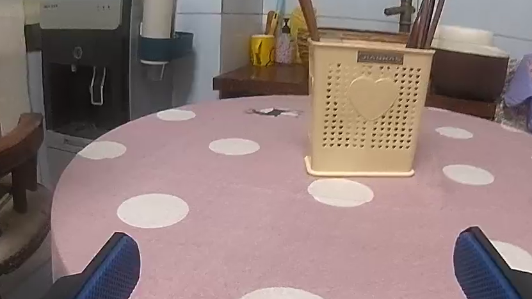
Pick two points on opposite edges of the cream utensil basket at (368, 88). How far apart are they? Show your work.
Real size ≈ 13.2 cm
Edges: (311, 107), (422, 111)
Size in pixels = √((422 − 311)² + (111 − 107)²) = 111 px
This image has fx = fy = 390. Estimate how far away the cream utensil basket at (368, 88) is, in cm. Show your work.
Distance from the camera = focal length × real size ÷ size in pixels = 390 × 13.2 ÷ 111 = 46.4 cm
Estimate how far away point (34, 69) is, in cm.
96.3
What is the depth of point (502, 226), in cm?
34.6
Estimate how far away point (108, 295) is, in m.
0.087
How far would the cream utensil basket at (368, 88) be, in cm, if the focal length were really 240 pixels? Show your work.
Distance from the camera = focal length × real size ÷ size in pixels = 240 × 13.2 ÷ 111 = 28.5 cm
